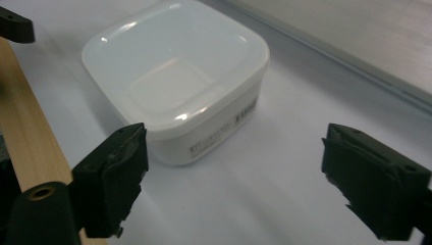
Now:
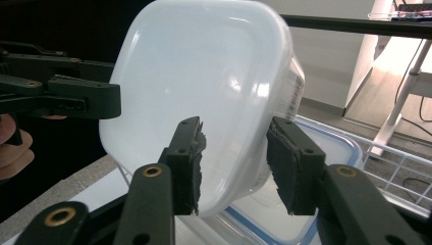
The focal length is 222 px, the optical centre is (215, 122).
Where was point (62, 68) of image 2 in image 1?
moved
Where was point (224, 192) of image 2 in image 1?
moved
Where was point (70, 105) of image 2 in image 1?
moved
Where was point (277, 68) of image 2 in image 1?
moved
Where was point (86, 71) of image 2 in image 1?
moved
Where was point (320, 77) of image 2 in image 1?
out of view
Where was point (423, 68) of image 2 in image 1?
out of view
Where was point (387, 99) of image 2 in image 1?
out of view
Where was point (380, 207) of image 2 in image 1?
on the gripper
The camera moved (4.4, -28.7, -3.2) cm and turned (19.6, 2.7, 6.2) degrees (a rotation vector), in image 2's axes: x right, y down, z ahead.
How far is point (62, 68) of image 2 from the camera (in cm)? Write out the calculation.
In image 1: it moved, so can't triangulate
Estimated depth ≈ 18.0 cm
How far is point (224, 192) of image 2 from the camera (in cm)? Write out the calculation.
In image 1: it moved, so can't triangulate
Estimated depth ≈ 10.8 cm
